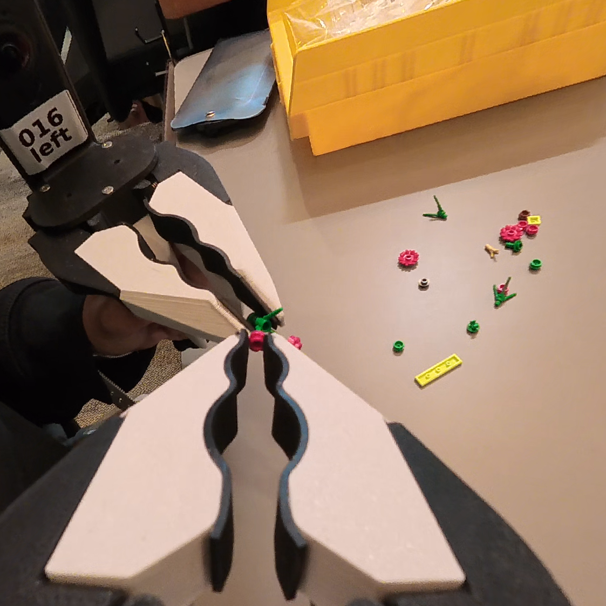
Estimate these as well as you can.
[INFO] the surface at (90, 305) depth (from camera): 27 centimeters
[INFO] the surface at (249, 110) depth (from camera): 49 centimeters
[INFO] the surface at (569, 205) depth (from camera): 37 centimeters
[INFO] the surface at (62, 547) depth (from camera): 6 centimeters
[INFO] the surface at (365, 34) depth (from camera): 37 centimeters
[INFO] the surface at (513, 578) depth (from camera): 6 centimeters
